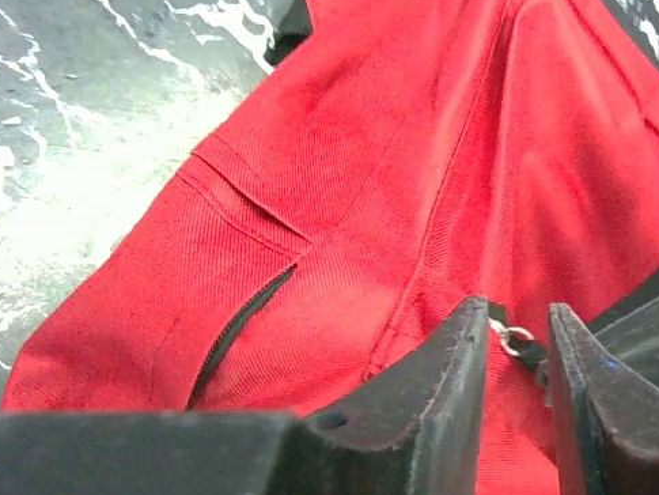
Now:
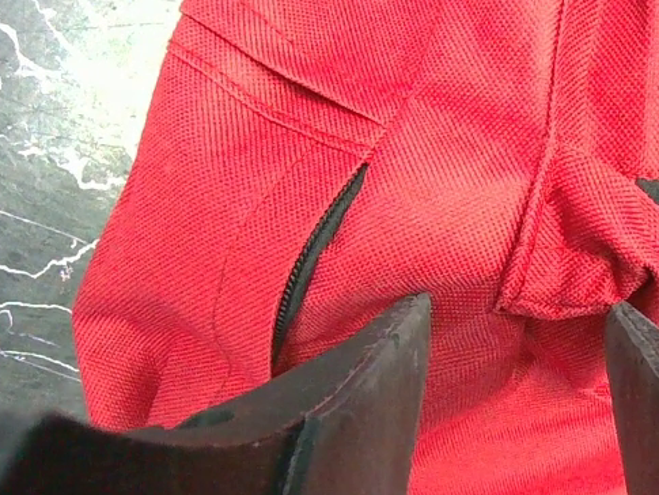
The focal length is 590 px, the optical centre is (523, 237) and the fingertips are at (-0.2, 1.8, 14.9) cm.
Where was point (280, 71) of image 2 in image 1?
[253, 199]
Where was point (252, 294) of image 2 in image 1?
[192, 338]
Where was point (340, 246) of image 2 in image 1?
[266, 313]
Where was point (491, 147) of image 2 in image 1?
[380, 266]
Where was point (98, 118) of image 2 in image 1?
[78, 215]
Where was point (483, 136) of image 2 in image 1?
[376, 259]
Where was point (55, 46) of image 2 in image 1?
[69, 157]
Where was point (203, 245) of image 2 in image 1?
[163, 300]
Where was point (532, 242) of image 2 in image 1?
[398, 329]
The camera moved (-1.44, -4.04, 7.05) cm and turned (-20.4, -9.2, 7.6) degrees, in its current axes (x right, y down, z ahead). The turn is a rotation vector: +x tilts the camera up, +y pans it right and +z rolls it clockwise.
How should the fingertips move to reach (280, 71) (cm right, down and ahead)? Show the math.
Same point in image 1: (253, 199)
Lens distortion: small
With the camera's turn undone = (253, 199) rotated by (20.4, 9.2, -7.6) degrees = (328, 15)
Shift in y = 15 − 71 = -56 px
Pixels from centre = 15 − 237 = -222 px
Depth = (focal length × move down − pixels from centre × move ahead) ÷ shift = (590 × (-4.04) − (-222) × 7.05) ÷ (-56) = (-2383.6 − (-1565.1)) ÷ (-56) = -818.5 ÷ (-56) = 14.6 cm
Right of the camera = (x − centre x) × depth ÷ focal length = (280 − 523) × 14.6 ÷ 590 = -6.0 cm
Down from the camera = (y − centre y) × depth ÷ focal length = (71 − 237) × 14.6 ÷ 590 = -4.1 cm
From the fingertips = (right, down, depth) − fingertips = (-6.0, -4.1, 14.6) − (-0.2, 1.8, 14.9) = (-5.8, -5.9, -0.3) cm
If I closed now, would that point be between the fingertips? no
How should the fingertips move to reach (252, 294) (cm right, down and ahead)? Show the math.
Same point in image 1: (192, 338)
Lens distortion: small
With the camera's turn undone = (192, 338) rotated by (20.4, 9.2, -7.6) degrees = (311, 160)
Shift in y = 160 − 294 = -134 px
Pixels from centre = 160 − 237 = -77 px
Depth = (focal length × move down − pixels from centre × move ahead) ÷ shift = (590 × (-4.04) − (-77) × 7.05) ÷ (-134) = (-2383.6 − (-542.85)) ÷ (-134) = -1840.75 ÷ (-134) = 13.7 cm
Right of the camera = (x − centre x) × depth ÷ focal length = (252 − 523) × 13.7 ÷ 590 = -6.3 cm
Down from the camera = (y − centre y) × depth ÷ focal length = (294 − 237) × 13.7 ÷ 590 = 1.3 cm
From the fingertips = (right, down, depth) − fingertips = (-6.3, 1.3, 13.7) − (-0.2, 1.8, 14.9) = (-6.1, -0.5, -1.2) cm
If I closed now, would that point be between the fingertips? no
